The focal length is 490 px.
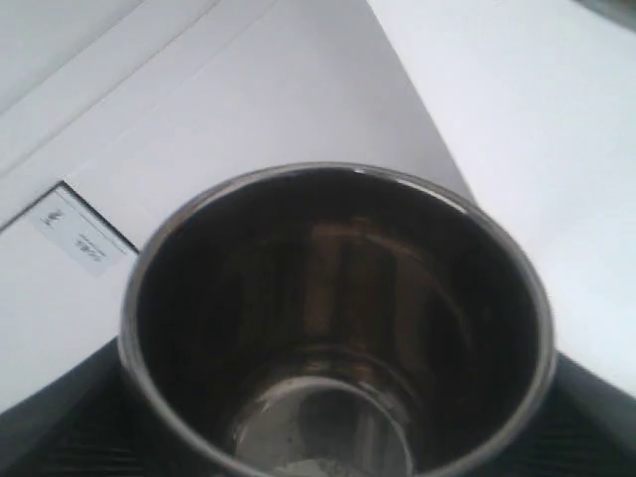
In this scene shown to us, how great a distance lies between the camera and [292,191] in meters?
0.110

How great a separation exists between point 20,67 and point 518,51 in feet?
2.246

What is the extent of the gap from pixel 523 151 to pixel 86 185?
0.654 metres

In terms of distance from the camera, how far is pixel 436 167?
103.8 centimetres

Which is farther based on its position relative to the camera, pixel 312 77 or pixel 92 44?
pixel 312 77

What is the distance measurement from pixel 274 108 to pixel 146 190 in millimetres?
261

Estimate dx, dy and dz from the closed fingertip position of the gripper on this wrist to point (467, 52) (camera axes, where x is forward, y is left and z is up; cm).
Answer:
(24.1, -10.9, 15.2)

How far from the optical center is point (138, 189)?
81.2cm

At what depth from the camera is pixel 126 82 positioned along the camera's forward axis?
2.513 ft

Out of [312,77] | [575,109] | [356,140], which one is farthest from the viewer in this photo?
[356,140]

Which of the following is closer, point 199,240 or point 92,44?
point 199,240

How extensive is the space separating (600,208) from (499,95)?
113 mm

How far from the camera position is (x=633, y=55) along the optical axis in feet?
0.852

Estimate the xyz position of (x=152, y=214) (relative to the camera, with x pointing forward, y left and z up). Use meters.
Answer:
(0.830, 0.278, 0.004)

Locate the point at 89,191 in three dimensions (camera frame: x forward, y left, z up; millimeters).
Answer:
(784, 361, 40)

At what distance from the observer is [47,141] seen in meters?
0.744

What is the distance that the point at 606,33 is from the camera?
0.862 feet

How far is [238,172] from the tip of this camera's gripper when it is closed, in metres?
0.774

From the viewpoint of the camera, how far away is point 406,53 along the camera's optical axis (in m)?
0.422

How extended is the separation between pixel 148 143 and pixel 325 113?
31.8 centimetres

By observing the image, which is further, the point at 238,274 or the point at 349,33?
the point at 349,33

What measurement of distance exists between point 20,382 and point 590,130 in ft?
2.977

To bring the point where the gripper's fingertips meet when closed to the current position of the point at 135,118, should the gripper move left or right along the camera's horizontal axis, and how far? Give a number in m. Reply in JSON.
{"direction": "left", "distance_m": 0.290}

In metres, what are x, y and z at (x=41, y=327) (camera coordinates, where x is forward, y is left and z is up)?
(0.812, 0.452, -0.182)

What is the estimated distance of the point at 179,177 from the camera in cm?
83.4

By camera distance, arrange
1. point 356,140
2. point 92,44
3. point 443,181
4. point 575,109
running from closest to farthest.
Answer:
point 575,109, point 92,44, point 356,140, point 443,181

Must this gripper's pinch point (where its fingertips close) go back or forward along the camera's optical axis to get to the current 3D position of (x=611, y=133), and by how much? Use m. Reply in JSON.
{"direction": "forward", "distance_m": 0.191}
